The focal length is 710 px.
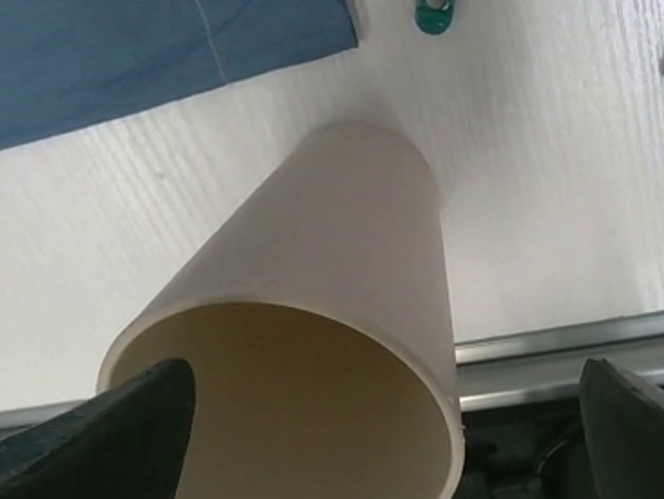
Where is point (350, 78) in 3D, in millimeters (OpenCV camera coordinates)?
(7, -59, 247)

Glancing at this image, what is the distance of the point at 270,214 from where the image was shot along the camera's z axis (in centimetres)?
18.3

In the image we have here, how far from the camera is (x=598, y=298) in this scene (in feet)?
0.904

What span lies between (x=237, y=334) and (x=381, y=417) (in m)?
0.050

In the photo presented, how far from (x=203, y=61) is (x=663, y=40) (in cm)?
15.5

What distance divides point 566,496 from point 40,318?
0.244 meters

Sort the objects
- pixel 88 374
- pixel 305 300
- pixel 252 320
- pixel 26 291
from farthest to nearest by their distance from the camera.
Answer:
1. pixel 88 374
2. pixel 26 291
3. pixel 252 320
4. pixel 305 300

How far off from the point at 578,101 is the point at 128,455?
0.620ft

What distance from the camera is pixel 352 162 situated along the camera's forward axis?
217mm

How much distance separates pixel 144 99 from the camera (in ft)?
0.864

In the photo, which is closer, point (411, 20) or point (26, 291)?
point (411, 20)

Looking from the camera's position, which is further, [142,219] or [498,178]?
[142,219]

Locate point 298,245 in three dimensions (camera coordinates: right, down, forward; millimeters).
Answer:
(-7, -1, 164)

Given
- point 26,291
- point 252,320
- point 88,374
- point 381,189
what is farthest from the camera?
point 88,374

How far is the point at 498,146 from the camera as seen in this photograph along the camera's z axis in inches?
9.85

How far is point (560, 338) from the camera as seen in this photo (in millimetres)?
290

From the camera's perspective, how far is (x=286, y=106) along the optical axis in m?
0.257

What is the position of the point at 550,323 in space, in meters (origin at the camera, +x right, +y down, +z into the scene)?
(0.091, 0.031, 0.286)

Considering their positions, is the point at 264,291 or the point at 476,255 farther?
the point at 476,255

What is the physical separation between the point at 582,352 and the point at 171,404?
21.0 centimetres

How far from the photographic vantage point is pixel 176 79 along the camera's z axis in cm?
25.7

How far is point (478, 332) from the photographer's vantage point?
296 millimetres

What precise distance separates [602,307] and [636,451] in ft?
0.595
